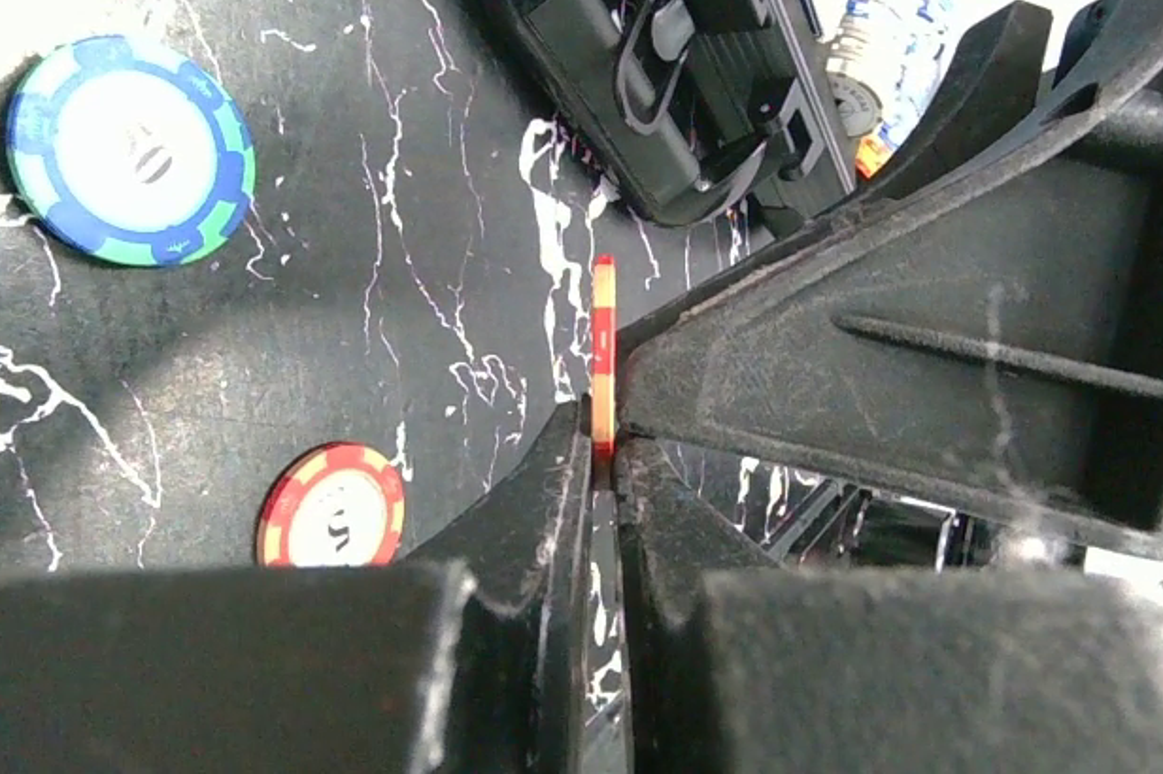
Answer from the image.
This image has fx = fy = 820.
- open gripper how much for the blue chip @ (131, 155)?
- approx. 4.1 cm
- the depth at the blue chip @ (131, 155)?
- approx. 14.3 cm
